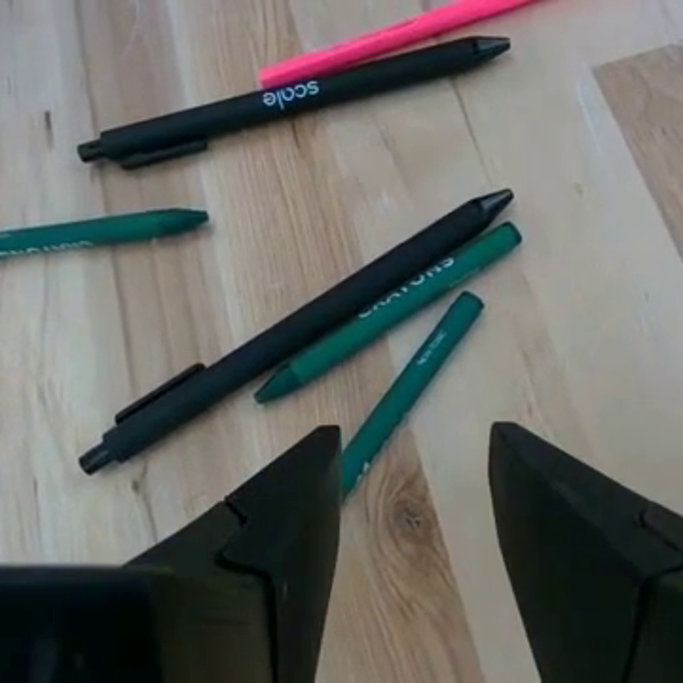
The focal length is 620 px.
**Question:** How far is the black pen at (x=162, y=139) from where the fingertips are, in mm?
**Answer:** 147 millimetres

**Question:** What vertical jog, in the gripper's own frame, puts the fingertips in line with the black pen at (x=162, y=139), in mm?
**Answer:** 51 millimetres up

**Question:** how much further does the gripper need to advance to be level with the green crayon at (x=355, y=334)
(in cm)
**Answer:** 6.7 centimetres

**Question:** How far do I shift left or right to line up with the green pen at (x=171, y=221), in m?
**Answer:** 0.070 metres to the left

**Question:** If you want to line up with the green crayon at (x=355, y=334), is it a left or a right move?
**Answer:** left

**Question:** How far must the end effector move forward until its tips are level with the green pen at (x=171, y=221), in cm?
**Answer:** 9.7 centimetres

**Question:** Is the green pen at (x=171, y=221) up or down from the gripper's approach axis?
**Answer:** up

